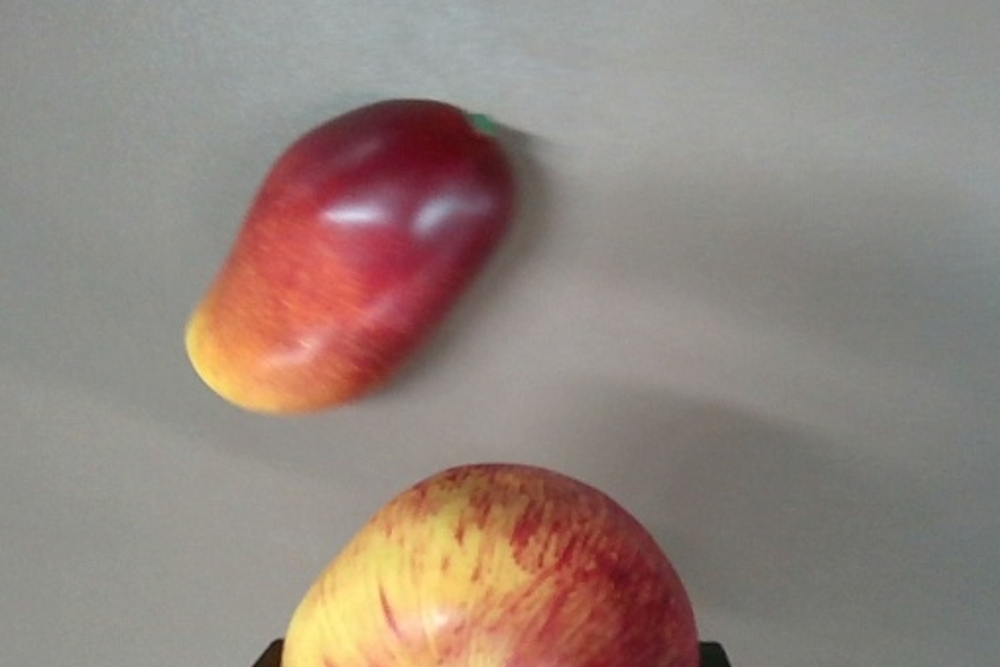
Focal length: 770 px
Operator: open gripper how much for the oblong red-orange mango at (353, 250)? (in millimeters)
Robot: 62 millimeters
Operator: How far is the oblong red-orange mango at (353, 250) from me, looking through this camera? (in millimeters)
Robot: 206 millimeters
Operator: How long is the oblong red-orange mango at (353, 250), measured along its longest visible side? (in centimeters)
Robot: 11.3 centimeters
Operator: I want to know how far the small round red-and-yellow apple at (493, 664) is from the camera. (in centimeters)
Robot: 11.6 centimeters
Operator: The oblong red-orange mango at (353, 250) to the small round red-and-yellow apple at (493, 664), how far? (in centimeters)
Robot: 12.9 centimeters
